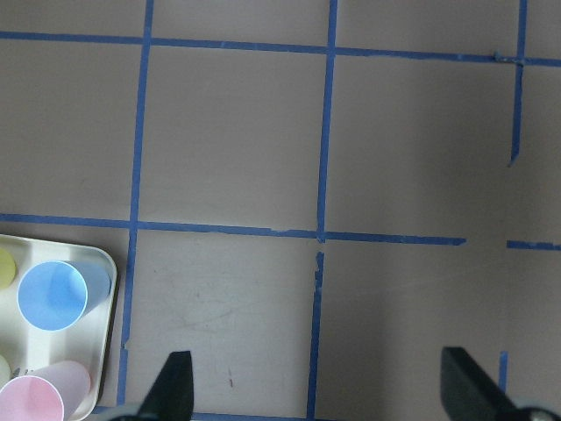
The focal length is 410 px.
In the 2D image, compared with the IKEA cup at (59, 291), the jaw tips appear lower.
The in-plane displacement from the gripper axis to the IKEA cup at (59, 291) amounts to 0.28 m left and 0.07 m down.
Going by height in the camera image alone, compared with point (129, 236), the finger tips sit lower.
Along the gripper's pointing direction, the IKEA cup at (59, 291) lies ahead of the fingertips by 0.32 m.
